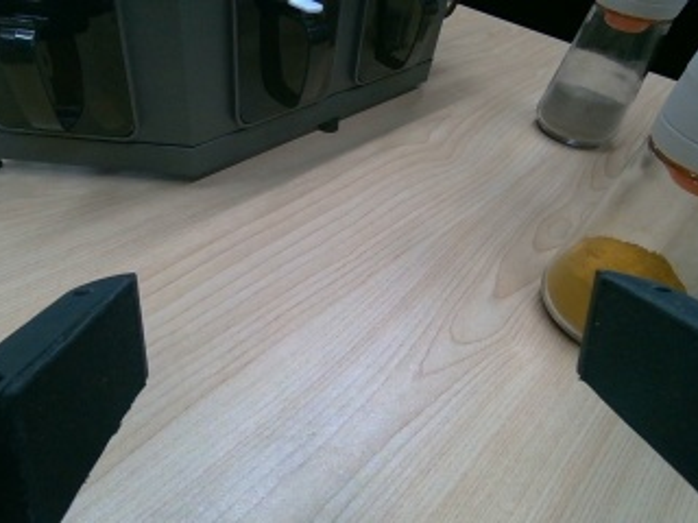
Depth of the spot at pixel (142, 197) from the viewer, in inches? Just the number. 10.8
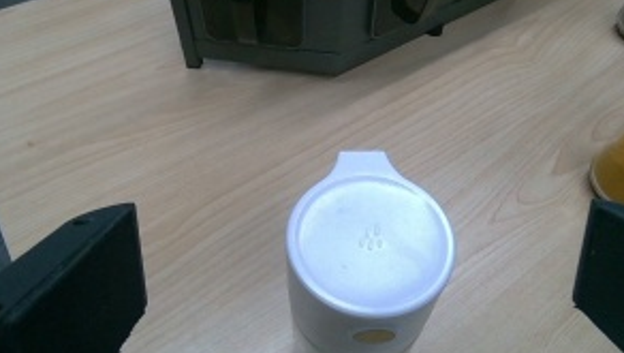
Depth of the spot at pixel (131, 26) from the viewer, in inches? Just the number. 22.5
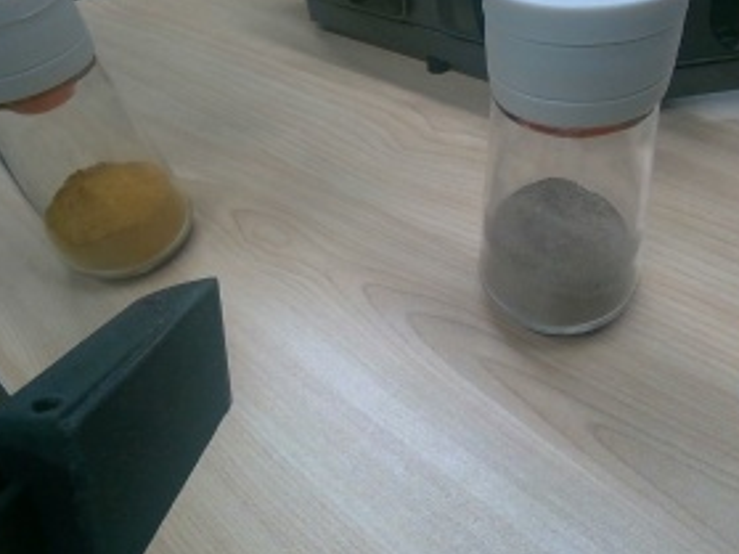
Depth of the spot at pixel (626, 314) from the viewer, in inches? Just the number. 8.9
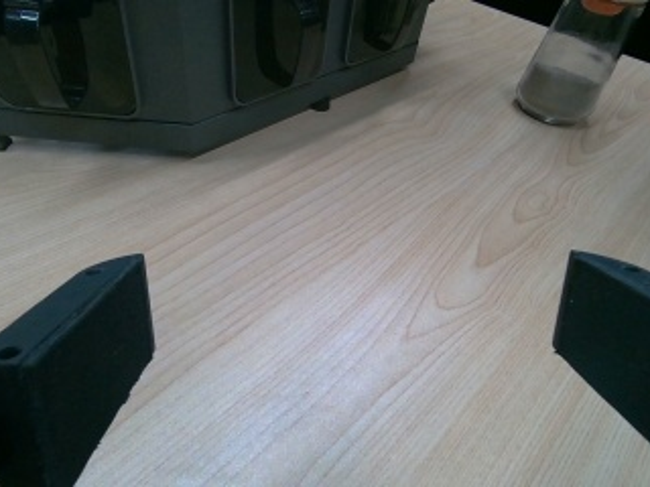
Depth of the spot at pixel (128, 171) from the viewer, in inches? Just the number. 10.9
